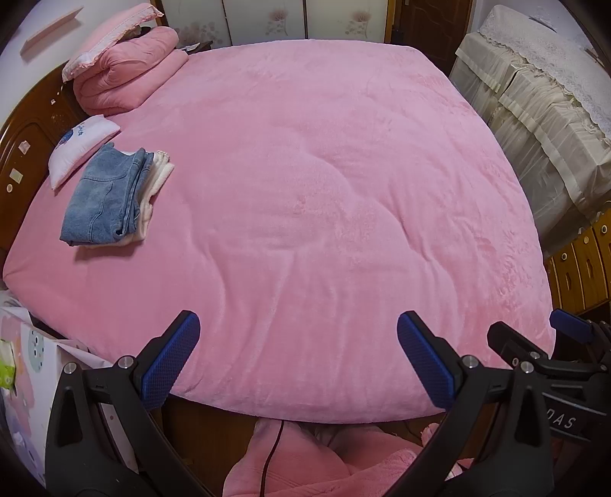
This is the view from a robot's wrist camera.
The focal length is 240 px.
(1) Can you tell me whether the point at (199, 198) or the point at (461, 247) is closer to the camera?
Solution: the point at (461, 247)
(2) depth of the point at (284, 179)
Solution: 52.2 centimeters
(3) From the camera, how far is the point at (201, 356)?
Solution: 36.9 centimeters
